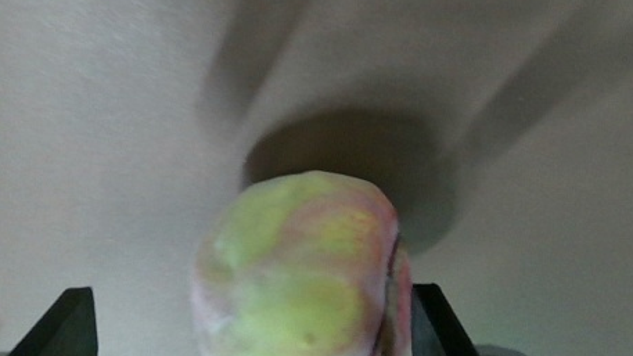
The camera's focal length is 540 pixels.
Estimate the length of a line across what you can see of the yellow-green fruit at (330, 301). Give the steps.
Actual size ≈ 5.9 cm
Endpoints: (191, 301), (409, 301)
Size in pixels = 409 − 191 = 218 px
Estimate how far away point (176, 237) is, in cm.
20.4
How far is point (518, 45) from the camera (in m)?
0.146
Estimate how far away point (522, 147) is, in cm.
16.6
